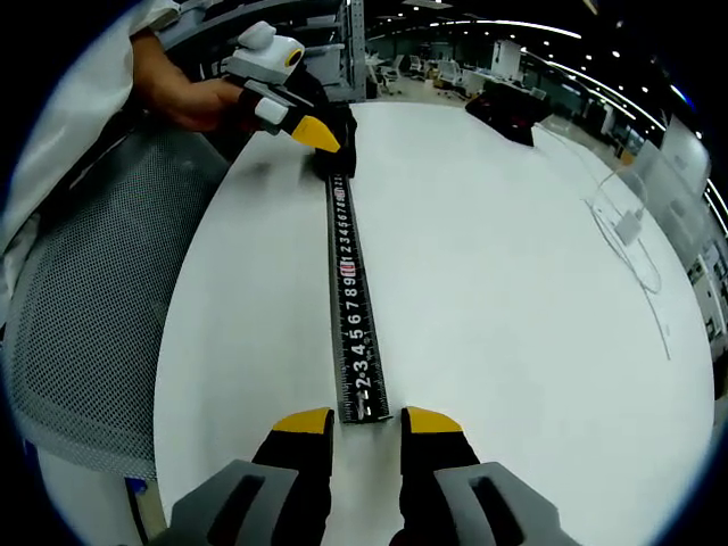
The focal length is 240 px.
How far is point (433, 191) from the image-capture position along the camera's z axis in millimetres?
237

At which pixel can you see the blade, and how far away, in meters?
(354, 331), 0.141 meters

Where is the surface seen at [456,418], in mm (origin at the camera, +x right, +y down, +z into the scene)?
(53, 78, 123)

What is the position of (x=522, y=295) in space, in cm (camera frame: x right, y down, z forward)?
(12.7, 0.5, 16.8)

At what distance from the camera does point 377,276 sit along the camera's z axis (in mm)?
177

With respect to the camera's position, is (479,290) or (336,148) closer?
(479,290)

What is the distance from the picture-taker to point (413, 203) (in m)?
0.225

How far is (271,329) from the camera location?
154 millimetres

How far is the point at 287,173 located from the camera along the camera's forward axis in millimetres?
263

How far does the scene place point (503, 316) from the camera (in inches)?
6.24

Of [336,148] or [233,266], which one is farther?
[336,148]

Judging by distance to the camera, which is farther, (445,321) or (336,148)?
(336,148)

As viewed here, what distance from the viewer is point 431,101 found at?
2.494 m

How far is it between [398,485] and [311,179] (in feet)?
0.958

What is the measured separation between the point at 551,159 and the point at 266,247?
0.551 meters

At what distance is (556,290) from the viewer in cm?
17.0

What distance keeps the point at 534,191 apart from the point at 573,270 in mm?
137

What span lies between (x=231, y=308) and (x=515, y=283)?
0.749 ft
